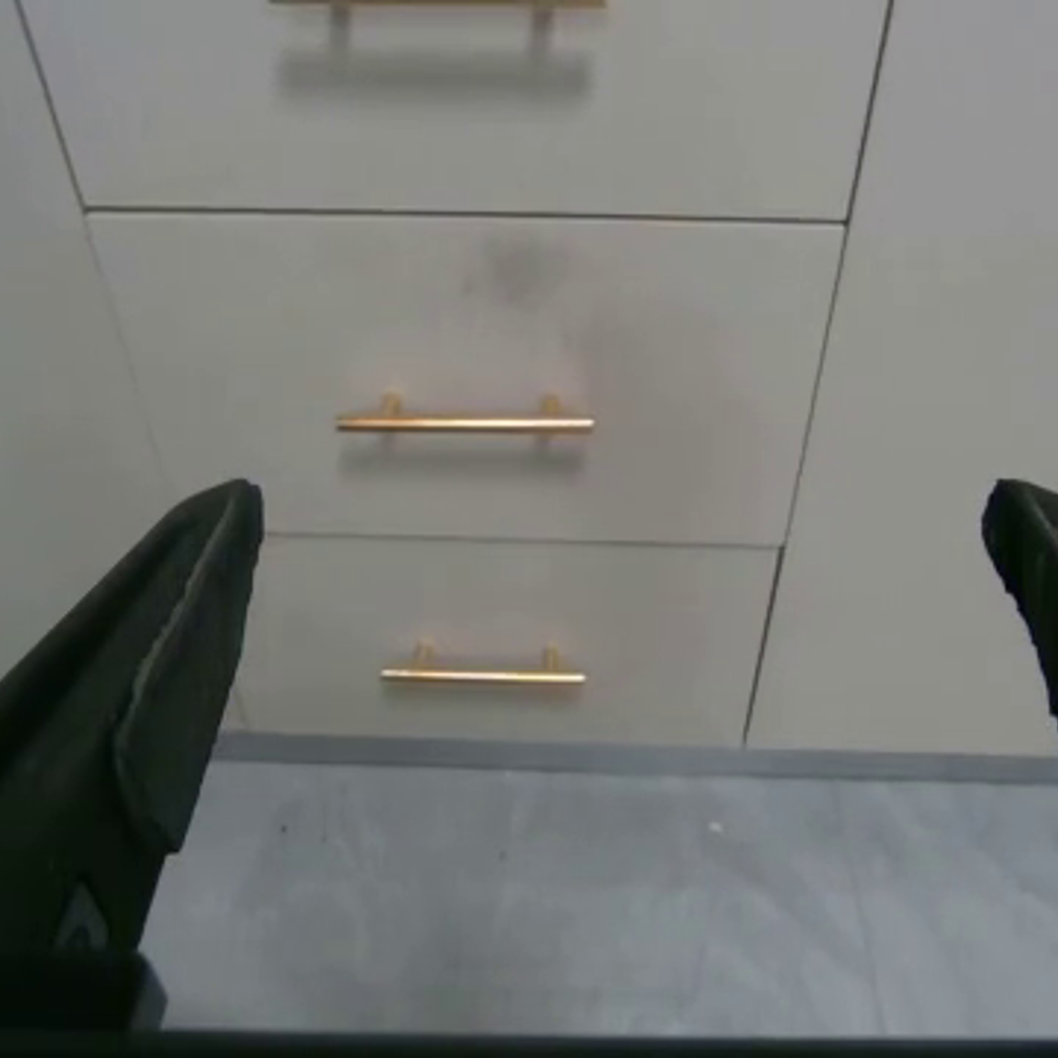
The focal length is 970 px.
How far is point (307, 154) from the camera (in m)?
0.482
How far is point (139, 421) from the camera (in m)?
0.605
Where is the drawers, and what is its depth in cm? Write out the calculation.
Pixel: (477, 324)
Edge pixels: (150, 369), (808, 387)
Span in the image = sqrt((808 - 150)^2 + (387 - 369)^2) = 658 px
Actual span ≈ 38.7 cm
Distance = focal length * actual span / span in the image = 970 * 38.7 / 658 = 57.1 cm
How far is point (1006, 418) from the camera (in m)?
0.563
